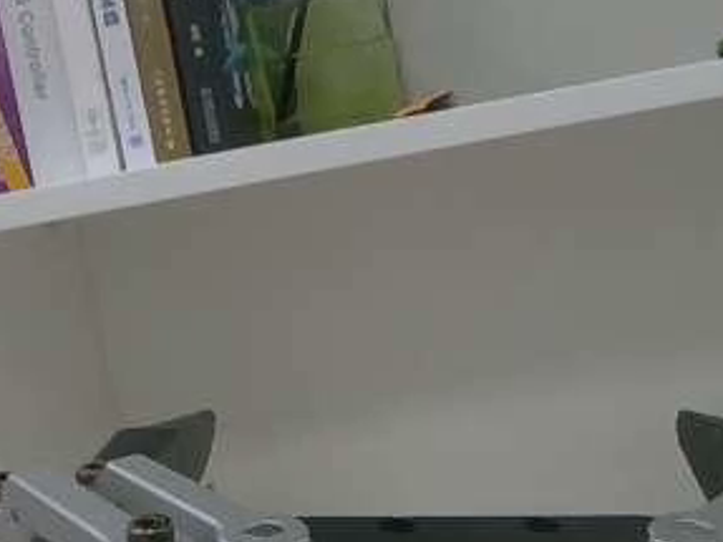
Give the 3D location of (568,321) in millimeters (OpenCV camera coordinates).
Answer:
(152, 36, 728)

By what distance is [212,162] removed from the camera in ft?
1.612

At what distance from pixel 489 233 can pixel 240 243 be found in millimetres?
183

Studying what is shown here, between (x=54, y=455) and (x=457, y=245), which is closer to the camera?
(x=54, y=455)

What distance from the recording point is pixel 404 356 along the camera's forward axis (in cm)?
73.9

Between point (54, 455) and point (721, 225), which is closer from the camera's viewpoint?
point (54, 455)

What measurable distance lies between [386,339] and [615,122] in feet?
0.755

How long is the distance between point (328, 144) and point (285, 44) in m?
0.137

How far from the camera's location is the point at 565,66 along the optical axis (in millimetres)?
706

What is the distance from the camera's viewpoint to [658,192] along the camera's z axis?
2.336 ft

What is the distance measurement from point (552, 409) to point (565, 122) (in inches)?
12.45

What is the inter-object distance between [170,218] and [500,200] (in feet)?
0.797

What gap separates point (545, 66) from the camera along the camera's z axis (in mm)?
707

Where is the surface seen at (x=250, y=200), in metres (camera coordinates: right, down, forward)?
(-0.081, -0.053, 0.731)

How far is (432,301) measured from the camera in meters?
0.732

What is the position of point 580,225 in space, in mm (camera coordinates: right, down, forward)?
(160, -34, 718)

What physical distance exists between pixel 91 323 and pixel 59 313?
0.057 m

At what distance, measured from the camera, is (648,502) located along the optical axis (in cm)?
73.9

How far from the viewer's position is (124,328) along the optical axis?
0.749 meters

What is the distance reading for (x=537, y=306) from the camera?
0.728m
